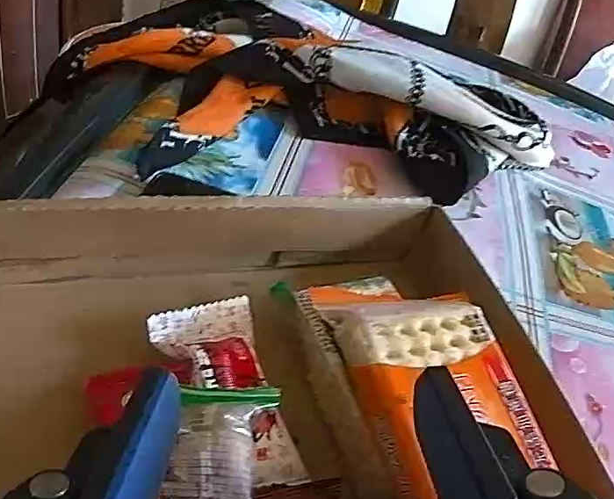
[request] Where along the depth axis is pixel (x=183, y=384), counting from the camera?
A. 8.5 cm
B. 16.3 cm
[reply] B.
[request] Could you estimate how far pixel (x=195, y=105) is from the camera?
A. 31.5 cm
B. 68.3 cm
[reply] A.
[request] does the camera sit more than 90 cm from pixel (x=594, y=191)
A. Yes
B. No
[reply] B.
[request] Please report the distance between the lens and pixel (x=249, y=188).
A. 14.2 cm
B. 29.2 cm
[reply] B.
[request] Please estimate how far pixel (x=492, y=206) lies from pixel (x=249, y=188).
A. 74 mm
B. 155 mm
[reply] B.
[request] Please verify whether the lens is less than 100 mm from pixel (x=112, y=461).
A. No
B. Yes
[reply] B.
